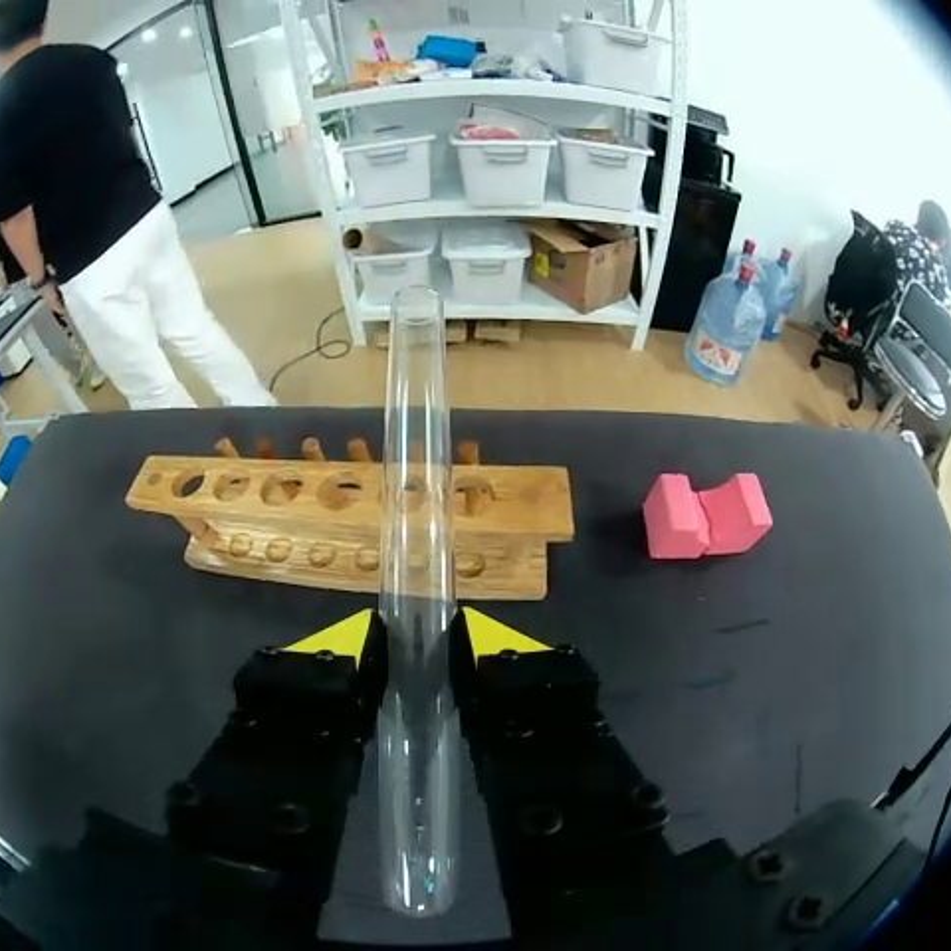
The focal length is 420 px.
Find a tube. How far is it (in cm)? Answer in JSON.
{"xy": [419, 732], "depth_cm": 8.8}
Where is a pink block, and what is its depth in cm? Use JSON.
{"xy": [678, 529], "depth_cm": 21.3}
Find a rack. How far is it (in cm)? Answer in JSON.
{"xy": [347, 216], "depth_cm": 120.6}
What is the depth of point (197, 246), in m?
2.947
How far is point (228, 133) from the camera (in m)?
2.241
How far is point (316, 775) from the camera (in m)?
0.052
